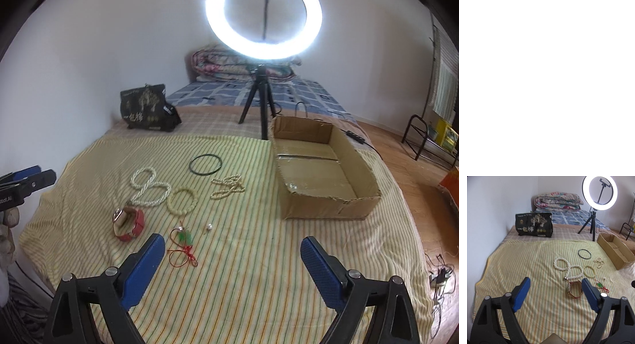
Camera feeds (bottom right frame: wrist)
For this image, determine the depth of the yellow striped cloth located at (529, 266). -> 30.8 cm
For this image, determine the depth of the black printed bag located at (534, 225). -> 42.5 cm
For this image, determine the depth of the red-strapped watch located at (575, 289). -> 24.6 cm
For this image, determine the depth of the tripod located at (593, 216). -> 38.8 cm
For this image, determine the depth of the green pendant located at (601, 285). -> 24.6 cm
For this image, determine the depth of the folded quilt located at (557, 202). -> 94.7 cm
